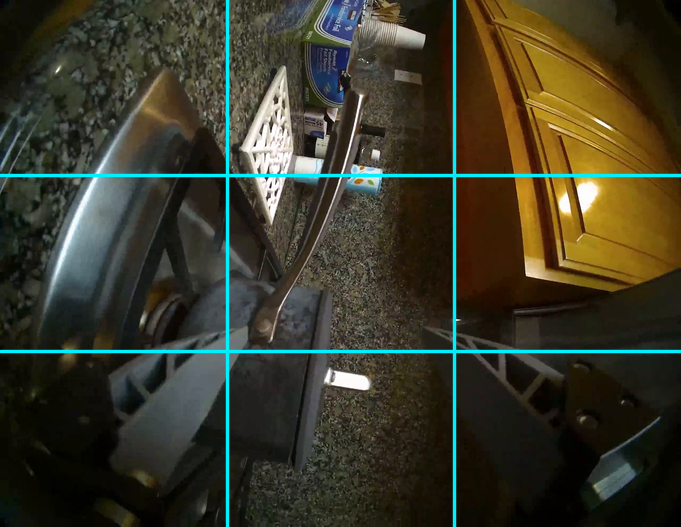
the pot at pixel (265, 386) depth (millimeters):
155
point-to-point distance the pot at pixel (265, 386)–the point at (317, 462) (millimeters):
547
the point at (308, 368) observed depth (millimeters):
159
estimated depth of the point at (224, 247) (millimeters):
244
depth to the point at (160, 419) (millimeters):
61
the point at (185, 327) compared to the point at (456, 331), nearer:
point at (185, 327)
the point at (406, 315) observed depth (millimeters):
659
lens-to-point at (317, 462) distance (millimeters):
543
